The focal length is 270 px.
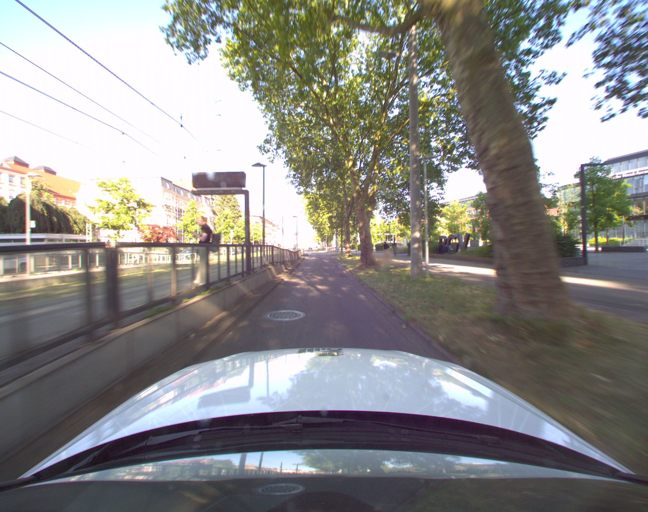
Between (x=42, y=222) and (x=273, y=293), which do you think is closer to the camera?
(x=273, y=293)

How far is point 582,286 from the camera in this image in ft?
24.6

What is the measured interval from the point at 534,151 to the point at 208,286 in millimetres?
5785

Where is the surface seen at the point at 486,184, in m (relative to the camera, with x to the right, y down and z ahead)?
(2.40, -1.04, 4.08)

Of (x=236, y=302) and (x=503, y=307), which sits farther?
(x=236, y=302)

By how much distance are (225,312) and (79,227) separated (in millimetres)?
47699

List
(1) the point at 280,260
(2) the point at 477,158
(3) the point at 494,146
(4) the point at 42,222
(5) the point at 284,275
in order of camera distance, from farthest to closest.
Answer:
(4) the point at 42,222 → (1) the point at 280,260 → (5) the point at 284,275 → (2) the point at 477,158 → (3) the point at 494,146

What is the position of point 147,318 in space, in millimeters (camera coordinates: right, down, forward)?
(-2243, 775, 3432)

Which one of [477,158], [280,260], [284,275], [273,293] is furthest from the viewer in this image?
[280,260]

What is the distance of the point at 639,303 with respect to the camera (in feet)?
18.0

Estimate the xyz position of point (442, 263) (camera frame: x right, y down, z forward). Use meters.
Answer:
(7.12, 0.45, 16.72)

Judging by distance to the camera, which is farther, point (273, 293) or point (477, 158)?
point (273, 293)

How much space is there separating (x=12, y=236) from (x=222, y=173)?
125 ft

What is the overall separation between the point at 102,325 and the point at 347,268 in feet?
51.8

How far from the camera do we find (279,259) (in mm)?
15071

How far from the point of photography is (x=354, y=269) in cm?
1626

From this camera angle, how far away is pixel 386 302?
7195mm

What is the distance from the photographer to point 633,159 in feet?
175

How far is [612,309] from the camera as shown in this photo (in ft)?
17.0

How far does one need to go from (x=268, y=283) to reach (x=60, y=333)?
320 inches

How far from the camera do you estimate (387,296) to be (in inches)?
304

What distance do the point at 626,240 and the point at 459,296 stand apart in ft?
189

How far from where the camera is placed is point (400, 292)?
7.84 m
